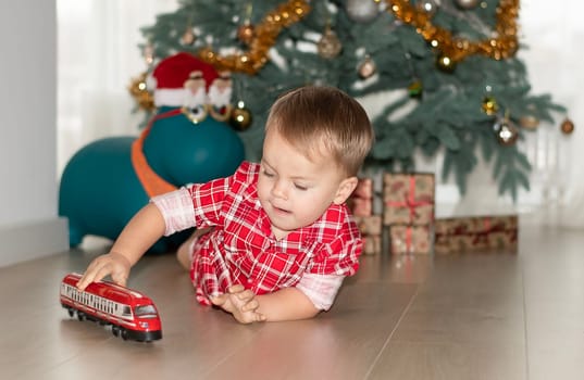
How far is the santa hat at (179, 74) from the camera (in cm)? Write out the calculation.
Endpoints: (152, 76), (218, 76)
Actual span ≈ 17.3 cm
Span in the image = 218 - 152 = 66 px
Focal length ≈ 930 px
Distance = focal length * actual span / span in the image = 930 * 17.3 / 66 = 243.8 cm
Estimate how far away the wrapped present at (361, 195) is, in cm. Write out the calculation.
Endpoints: (360, 178), (359, 216)
Actual span ≈ 10.8 cm
Span in the image = sqrt((360 - 359)^2 + (216 - 178)^2) = 38 px
Distance = focal length * actual span / span in the image = 930 * 10.8 / 38 = 264.3 cm
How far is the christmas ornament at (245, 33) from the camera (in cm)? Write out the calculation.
Endpoints: (246, 24), (246, 44)
Actual span ≈ 5.9 cm
Span in the image = 44 - 24 = 20 px
Distance = focal length * actual span / span in the image = 930 * 5.9 / 20 = 274.4 cm
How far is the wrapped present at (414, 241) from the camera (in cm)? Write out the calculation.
Endpoints: (390, 239), (433, 239)
Actual span ≈ 11.9 cm
Span in the image = 433 - 390 = 43 px
Distance = focal length * actual span / span in the image = 930 * 11.9 / 43 = 257.4 cm
